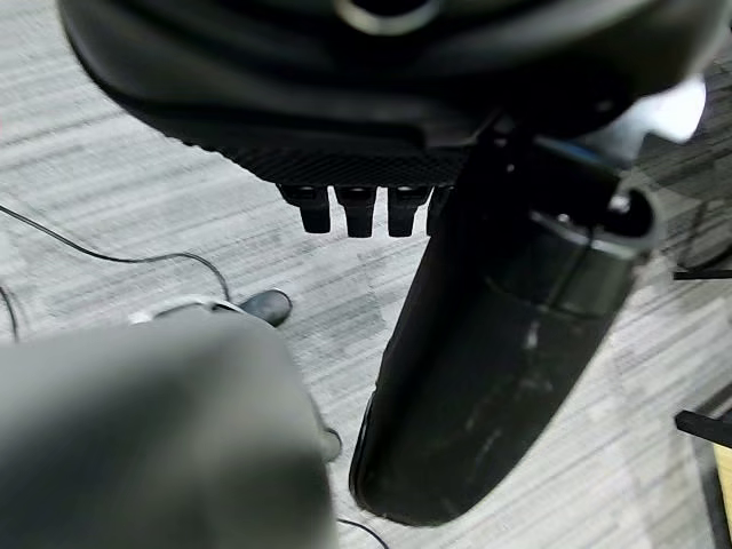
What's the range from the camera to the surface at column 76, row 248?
53.9 cm
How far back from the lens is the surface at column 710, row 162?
94.2 cm
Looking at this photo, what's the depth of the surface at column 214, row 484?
9.5 cm
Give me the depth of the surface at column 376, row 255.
67.3 cm
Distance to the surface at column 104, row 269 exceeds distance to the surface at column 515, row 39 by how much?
50.0 cm
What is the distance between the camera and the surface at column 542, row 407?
6.3 cm
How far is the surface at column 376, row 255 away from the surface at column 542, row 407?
61.8 cm
